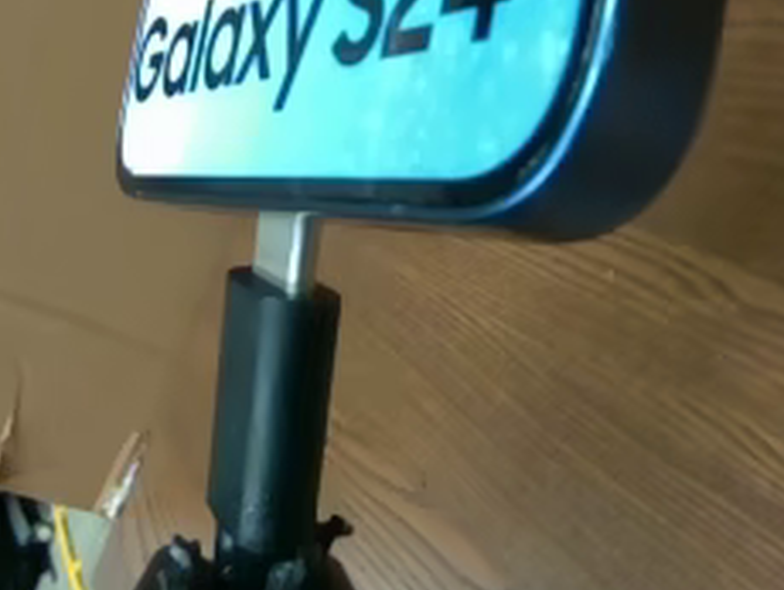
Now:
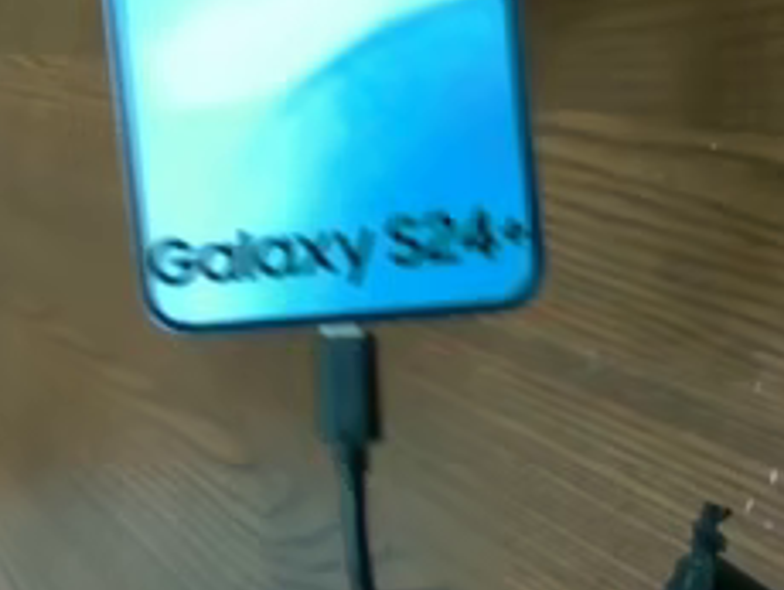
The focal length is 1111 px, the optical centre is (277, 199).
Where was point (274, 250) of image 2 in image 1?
moved
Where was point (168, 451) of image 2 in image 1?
[408, 555]
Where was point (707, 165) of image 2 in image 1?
out of view
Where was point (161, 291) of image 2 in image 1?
moved
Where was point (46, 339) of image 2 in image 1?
hidden
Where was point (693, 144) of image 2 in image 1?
out of view
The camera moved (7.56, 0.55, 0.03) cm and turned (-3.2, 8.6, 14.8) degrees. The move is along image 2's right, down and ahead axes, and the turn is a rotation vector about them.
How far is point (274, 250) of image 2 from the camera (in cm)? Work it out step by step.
In image 1: it moved, so can't triangulate
Estimated depth: about 20.3 cm
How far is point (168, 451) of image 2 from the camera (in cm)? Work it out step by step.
In image 1: (408, 555)
Lens distortion: small
With the camera's turn undone = (408, 555) rotated by (3.2, -8.6, -14.8) degrees = (318, 462)
Shift in x = 318 - 168 = 150 px
Pixels from centre = 318 - 277 = 41 px
Depth = (focal length * move right - pixels from centre * move ahead) / shift = (1111 * 7.56 - 41 * 0.03) / 150 = (8399.16 - 1.23) / 150 = 8397.93 / 150 = 56.0 cm
